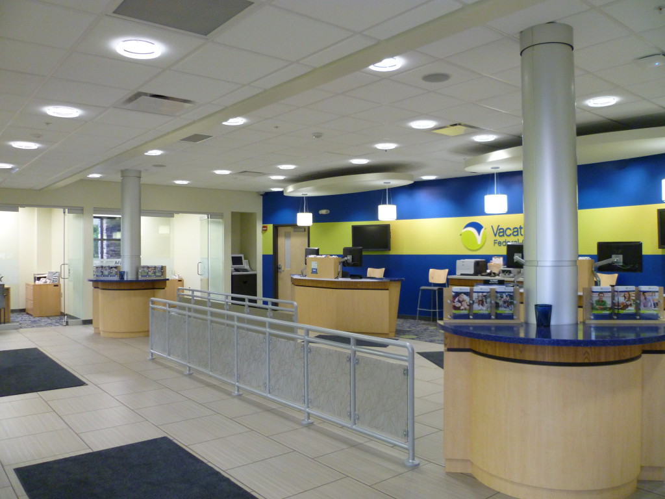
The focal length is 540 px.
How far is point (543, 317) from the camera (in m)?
3.605
